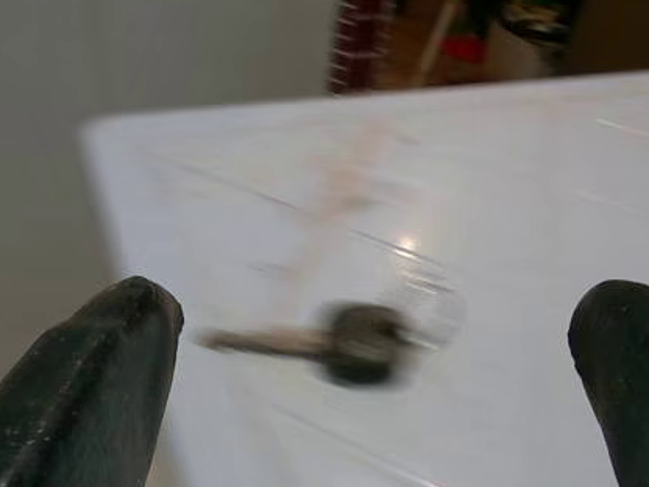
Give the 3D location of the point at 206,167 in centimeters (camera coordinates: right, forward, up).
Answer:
(-6.5, 34.4, 4.1)

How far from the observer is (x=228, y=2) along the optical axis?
0.810 meters

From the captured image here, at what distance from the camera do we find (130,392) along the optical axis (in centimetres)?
7.9

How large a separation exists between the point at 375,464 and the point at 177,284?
111 mm

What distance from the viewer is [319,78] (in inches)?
35.26

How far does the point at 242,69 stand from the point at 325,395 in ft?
2.293

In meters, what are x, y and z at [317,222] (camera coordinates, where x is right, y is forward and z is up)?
(-0.004, 0.315, 0.011)

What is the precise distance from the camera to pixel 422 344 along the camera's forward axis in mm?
252

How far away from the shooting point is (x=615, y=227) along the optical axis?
1.168 ft

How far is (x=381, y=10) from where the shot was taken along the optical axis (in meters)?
0.852

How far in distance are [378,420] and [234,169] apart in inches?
6.95

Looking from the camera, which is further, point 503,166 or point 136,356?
point 503,166

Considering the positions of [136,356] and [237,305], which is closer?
[136,356]

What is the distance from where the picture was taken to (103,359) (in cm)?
7.2

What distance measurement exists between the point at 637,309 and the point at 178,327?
7.2 cm

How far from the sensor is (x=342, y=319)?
0.258 m

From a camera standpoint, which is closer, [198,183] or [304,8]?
[198,183]
